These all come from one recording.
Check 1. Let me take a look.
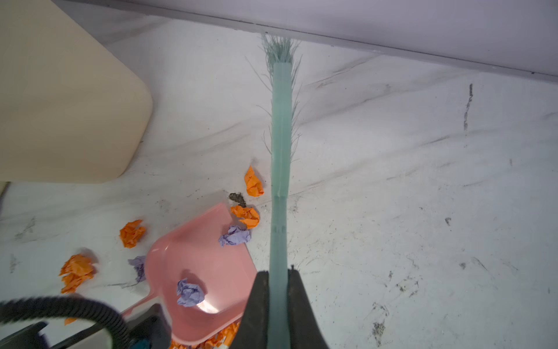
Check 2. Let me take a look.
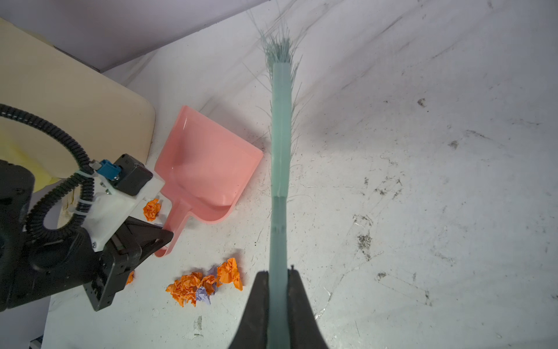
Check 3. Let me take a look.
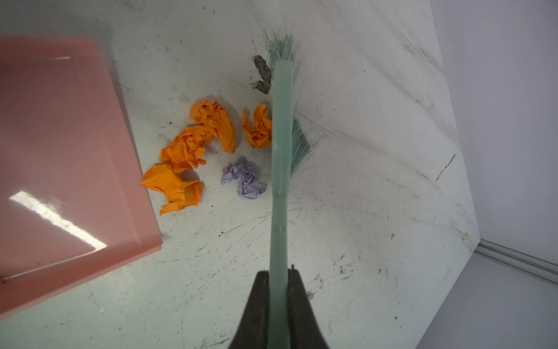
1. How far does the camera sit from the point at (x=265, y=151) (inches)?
From the viewpoint of this photo, the point at (x=265, y=151) is 7.8 inches away.
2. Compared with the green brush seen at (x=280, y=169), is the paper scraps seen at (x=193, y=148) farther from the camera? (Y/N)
Y
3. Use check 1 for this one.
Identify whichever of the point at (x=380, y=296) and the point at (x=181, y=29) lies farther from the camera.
As for the point at (x=380, y=296) and the point at (x=181, y=29), the farther away is the point at (x=181, y=29).
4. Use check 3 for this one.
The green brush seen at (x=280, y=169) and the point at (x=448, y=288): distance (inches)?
distance from the green brush seen at (x=280, y=169) to the point at (x=448, y=288) is roughly 22.6 inches
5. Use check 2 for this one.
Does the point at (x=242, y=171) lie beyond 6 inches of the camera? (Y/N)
Y
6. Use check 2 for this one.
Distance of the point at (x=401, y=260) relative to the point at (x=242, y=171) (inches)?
The 3D distance between the point at (x=242, y=171) and the point at (x=401, y=260) comes to 9.0 inches.
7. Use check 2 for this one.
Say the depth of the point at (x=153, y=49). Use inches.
The estimated depth of the point at (x=153, y=49) from the camera is 19.8 inches.
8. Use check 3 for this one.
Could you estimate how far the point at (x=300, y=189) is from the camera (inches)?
The scene depth at the point at (x=300, y=189) is 8.8 inches.
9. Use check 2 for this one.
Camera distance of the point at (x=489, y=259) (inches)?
From the lens, the point at (x=489, y=259) is about 7.4 inches away.
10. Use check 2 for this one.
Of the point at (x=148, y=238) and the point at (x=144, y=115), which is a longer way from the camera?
Comparing how far the point at (x=148, y=238) and the point at (x=144, y=115) are from the camera, the farther is the point at (x=144, y=115).
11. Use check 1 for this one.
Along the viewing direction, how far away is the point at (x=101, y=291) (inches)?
Seen from the camera, the point at (x=101, y=291) lies at a depth of 12.1 inches.
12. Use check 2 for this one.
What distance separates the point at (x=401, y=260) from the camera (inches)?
The estimated depth of the point at (x=401, y=260) from the camera is 8.5 inches.
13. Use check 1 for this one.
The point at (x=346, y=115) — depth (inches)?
The scene depth at the point at (x=346, y=115) is 12.2 inches.
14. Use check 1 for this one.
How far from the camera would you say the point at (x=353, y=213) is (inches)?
The point at (x=353, y=213) has a depth from the camera of 11.3 inches.
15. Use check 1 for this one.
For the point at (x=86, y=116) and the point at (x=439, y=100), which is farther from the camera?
Checking the point at (x=86, y=116) against the point at (x=439, y=100), the farther from the camera turns out to be the point at (x=439, y=100).
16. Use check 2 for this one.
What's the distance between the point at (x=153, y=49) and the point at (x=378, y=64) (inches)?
A straight line from the point at (x=153, y=49) to the point at (x=378, y=64) would be 21.1 inches long.
